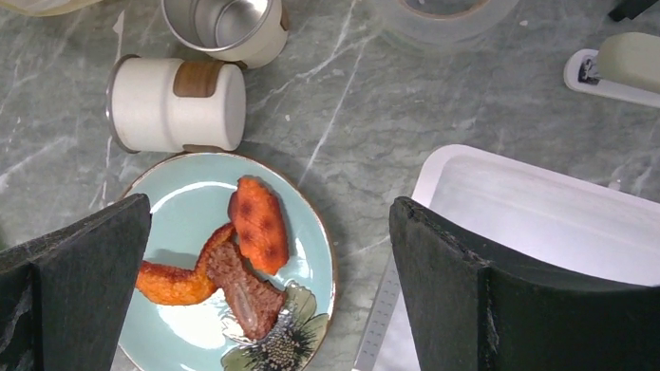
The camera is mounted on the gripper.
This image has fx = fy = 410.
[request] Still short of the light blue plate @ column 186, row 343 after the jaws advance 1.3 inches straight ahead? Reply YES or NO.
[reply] NO.
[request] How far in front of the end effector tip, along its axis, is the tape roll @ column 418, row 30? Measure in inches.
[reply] 6.3
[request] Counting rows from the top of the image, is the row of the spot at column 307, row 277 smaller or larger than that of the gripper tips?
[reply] Larger.
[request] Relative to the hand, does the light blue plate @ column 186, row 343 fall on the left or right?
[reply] left
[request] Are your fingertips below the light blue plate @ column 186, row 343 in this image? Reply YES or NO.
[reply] NO.
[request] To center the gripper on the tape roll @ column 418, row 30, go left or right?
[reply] right
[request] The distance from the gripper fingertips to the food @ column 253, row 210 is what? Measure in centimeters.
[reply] 16.8
